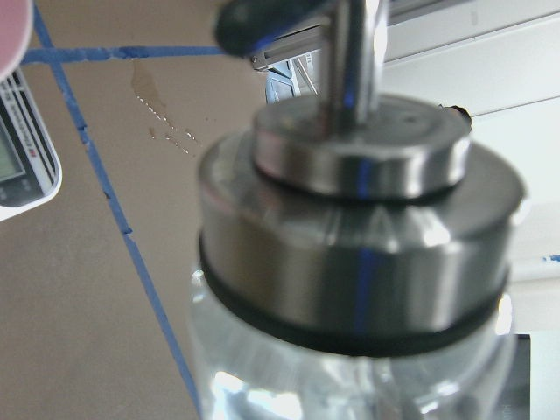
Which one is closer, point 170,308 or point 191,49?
point 170,308

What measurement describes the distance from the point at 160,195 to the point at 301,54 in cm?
34.0

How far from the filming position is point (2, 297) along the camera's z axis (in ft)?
0.67

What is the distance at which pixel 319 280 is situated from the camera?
0.25m

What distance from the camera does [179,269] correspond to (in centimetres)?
35.3

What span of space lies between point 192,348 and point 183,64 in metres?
0.28

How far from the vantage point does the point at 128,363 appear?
0.908ft

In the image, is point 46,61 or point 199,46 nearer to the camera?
point 46,61

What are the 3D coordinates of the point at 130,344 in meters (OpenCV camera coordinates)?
(-0.105, 0.095, 0.283)

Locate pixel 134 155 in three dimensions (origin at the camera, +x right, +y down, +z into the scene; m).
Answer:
(-0.117, -0.043, 0.323)

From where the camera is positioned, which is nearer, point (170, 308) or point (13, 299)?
point (13, 299)

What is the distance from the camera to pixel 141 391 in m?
0.28

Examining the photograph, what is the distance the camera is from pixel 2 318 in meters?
0.20

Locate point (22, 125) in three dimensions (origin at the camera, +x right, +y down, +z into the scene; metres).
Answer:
(-0.135, -0.043, 0.210)

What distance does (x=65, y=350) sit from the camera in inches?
9.18

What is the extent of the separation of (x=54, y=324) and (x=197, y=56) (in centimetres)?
32.8

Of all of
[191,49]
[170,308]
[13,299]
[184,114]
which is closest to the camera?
[13,299]

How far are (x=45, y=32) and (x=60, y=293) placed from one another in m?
0.17

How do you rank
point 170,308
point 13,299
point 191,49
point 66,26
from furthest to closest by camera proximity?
point 191,49
point 170,308
point 66,26
point 13,299

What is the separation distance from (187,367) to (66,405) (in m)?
0.12

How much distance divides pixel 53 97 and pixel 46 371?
6.52 inches

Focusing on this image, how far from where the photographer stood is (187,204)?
1.257 ft

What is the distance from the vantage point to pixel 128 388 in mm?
273
